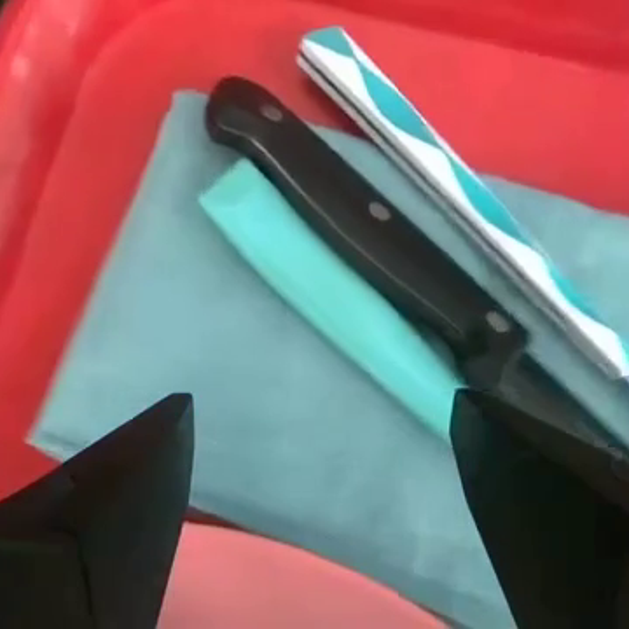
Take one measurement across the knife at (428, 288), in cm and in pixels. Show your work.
Actual size ≈ 14.2 cm
Opposite edges: (209, 102), (627, 457)
Apparent size = √((627 - 209)² + (457 - 102)²) = 548 px
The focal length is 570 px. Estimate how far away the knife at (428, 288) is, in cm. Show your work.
Depth = focal length · actual size / apparent size = 570 · 14.2 / 548 = 14.8 cm
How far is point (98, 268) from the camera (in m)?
0.175
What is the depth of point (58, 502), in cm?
6.4
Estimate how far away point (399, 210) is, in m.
0.150
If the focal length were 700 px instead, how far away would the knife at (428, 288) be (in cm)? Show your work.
Depth = focal length · actual size / apparent size = 700 · 14.2 / 548 = 18.1 cm
